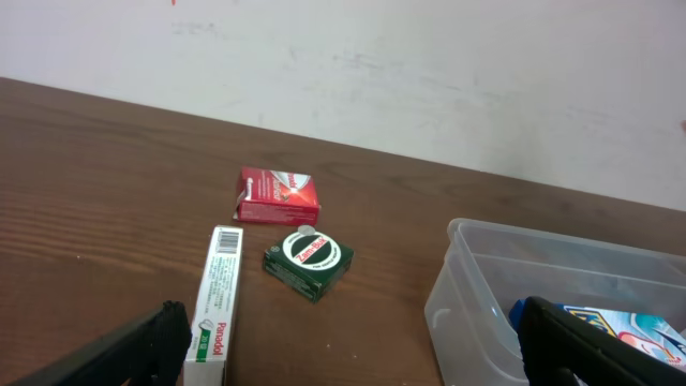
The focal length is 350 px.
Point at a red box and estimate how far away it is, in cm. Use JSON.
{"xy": [277, 194], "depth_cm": 38.5}
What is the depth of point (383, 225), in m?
0.44
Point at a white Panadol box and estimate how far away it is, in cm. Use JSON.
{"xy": [215, 306], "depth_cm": 22.5}
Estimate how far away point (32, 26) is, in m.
0.50
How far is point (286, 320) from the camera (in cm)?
29.1
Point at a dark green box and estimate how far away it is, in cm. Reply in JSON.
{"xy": [308, 261], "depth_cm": 31.9}
